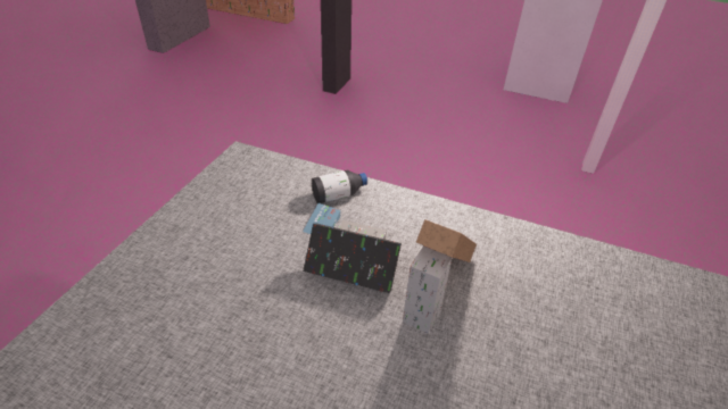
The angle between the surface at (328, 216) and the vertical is 75°.
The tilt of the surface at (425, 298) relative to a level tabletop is 90°.
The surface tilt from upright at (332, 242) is 40°.
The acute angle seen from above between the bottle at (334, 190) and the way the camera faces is 65°.
